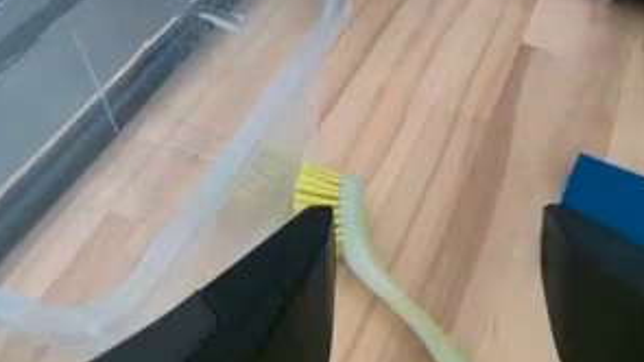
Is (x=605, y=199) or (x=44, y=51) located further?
(x=605, y=199)

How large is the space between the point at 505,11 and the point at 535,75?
8.8 cm

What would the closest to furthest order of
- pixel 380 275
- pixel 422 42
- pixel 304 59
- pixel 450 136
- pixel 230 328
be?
pixel 230 328, pixel 304 59, pixel 380 275, pixel 450 136, pixel 422 42

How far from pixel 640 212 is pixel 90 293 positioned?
0.360 metres

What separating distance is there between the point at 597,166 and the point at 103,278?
340mm

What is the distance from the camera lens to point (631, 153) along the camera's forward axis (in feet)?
1.707

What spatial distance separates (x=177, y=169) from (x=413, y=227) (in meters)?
0.170

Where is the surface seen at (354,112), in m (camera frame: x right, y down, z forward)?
(0.026, -0.054, 0.546)

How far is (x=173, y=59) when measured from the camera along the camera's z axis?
0.526 metres

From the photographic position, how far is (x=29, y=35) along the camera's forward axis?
422 millimetres

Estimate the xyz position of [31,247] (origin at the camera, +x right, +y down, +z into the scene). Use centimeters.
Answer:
(-18.1, 4.1, 46.4)

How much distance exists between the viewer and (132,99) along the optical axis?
0.524 m

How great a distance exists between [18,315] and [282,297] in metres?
0.229

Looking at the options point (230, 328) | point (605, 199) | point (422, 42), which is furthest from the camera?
point (422, 42)

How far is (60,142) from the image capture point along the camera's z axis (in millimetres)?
483

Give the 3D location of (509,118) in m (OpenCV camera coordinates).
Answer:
(0.148, -0.049, 0.544)

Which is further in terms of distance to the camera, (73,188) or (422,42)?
(422,42)

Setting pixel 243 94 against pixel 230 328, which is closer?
pixel 230 328

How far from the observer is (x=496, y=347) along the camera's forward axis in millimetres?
421

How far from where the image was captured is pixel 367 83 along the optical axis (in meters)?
0.569

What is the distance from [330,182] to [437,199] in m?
0.080

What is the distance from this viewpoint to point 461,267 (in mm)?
457

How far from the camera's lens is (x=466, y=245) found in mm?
468
